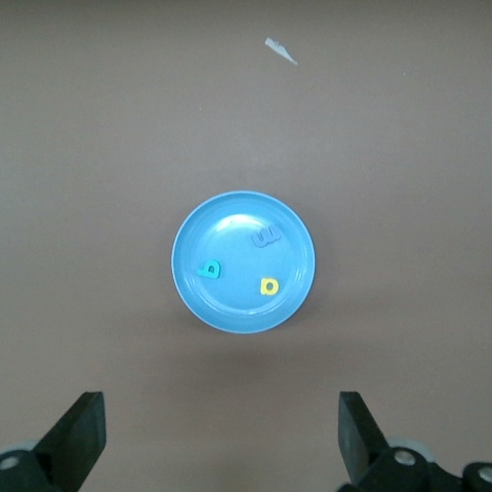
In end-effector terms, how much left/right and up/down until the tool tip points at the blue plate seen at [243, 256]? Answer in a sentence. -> To line the gripper up with the blue plate seen at [243, 256], it should move 0.1 inches to the right and 0.7 inches up.
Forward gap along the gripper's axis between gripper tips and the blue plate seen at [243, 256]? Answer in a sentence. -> The blue plate seen at [243, 256] lies ahead of the gripper tips, along the gripper axis, by 16.0 inches.
